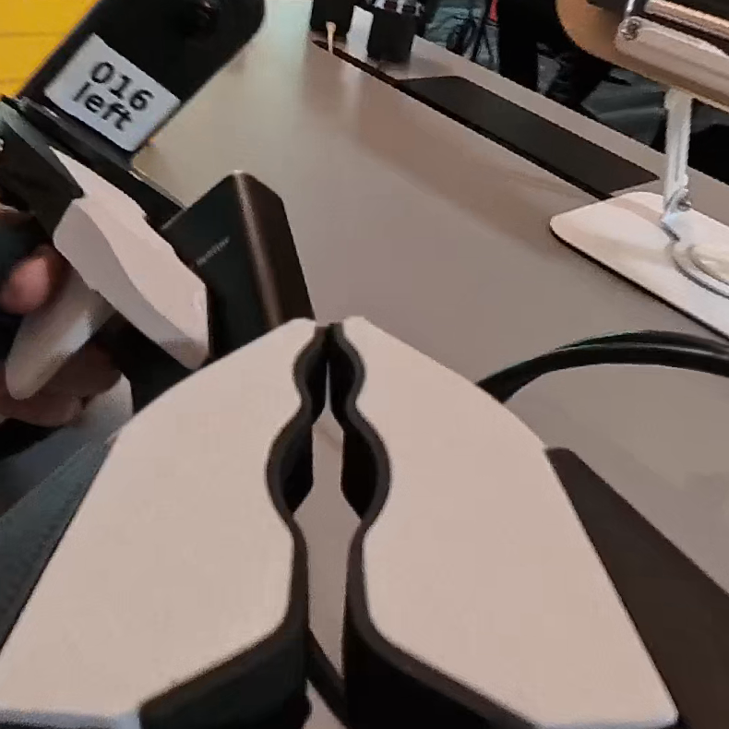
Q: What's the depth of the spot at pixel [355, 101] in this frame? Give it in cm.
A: 68.2 cm.
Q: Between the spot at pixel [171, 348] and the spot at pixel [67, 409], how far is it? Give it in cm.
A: Best guess: 9.6 cm.
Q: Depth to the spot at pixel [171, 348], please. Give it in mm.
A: It's 172 mm away.
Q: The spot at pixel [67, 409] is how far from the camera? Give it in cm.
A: Close to 24.8 cm.
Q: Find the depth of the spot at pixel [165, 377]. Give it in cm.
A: 18.6 cm from the camera.
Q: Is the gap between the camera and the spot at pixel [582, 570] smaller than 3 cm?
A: No
